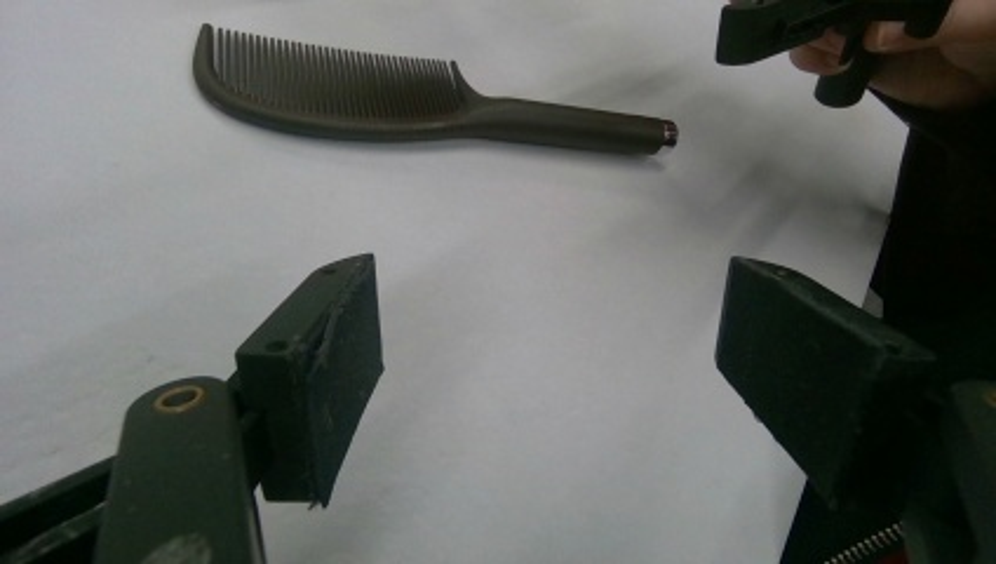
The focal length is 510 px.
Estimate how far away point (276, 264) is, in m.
0.162
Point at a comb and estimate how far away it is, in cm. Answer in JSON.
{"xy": [301, 88], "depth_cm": 20.1}
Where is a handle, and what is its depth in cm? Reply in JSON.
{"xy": [513, 121], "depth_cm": 22.8}
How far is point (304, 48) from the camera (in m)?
0.213
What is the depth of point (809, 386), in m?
0.079
